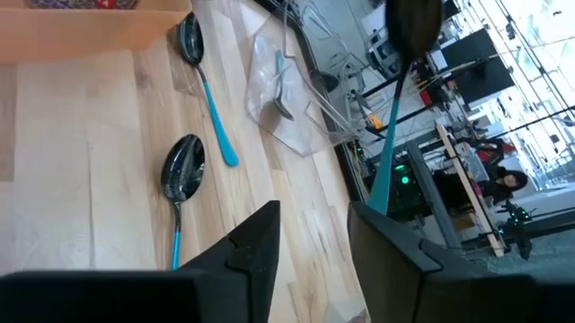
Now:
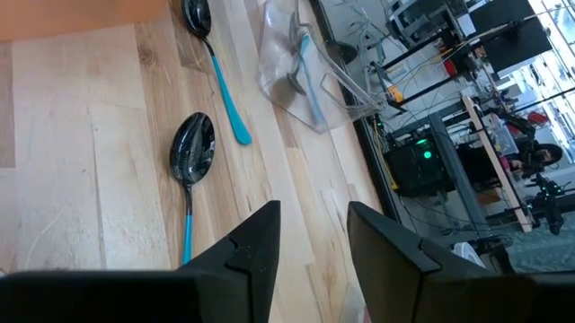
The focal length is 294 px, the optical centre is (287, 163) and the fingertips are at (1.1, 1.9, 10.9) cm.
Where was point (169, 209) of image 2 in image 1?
[158, 226]
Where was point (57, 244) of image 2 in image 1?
[50, 258]
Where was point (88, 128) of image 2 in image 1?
[85, 146]
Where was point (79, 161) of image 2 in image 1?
[75, 177]
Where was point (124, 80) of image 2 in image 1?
[121, 102]
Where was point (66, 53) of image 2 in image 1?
[67, 75]
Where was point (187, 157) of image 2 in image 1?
[178, 176]
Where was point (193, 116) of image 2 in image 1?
[186, 137]
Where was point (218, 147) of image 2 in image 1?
[207, 168]
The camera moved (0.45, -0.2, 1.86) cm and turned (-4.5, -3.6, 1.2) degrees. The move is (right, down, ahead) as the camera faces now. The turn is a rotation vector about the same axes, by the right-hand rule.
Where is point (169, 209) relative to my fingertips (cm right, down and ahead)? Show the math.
In image 1: (158, 226)
Lens distortion: small
Corrected for the turn = (158, 226) rotated by (4.5, 3.6, -1.2) degrees = (182, 203)
Shift in x = 182 - 169 = 13 px
Pixels from centre = 182 - 287 = -105 px
Depth = (focal length * move right - pixels from centre * move ahead) / shift = (294 * 0.45 - (-105) * 1.86) / 13 = (132.3 - (-195.3)) / 13 = 327.6 / 13 = 25.2 cm
Right of the camera = (x - centre x) * depth / focal length = (169 - 287) * 25.2 / 294 = -10.1 cm
Down from the camera = (y - centre y) * depth / focal length = (209 - 163) * 25.2 / 294 = 3.9 cm
From the fingertips = (right, down, depth) - fingertips = (-10.1, 3.9, 25.2) - (1.1, 1.9, 10.9) = (-11.2, 2.0, 14.3) cm
Would closing now pinch that exact spot? no
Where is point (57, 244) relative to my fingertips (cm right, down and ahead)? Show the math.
In image 1: (50, 258)
Lens distortion: small
Corrected for the turn = (50, 258) rotated by (4.5, 3.6, -1.2) degrees = (85, 234)
Shift in x = 85 - 57 = 28 px
Pixels from centre = 85 - 287 = -202 px
Depth = (focal length * move right - pixels from centre * move ahead) / shift = (294 * 0.45 - (-202) * 1.86) / 28 = (132.3 - (-375.72)) / 28 = 508.02 / 28 = 18.1 cm
Right of the camera ~ -14.4 cm
Down from the camera ~ 5.1 cm
From the fingertips = (right, down, depth) - fingertips = (-14.4, 5.1, 18.1) - (1.1, 1.9, 10.9) = (-15.5, 3.2, 7.2) cm
Would closing now pinch that exact spot? no
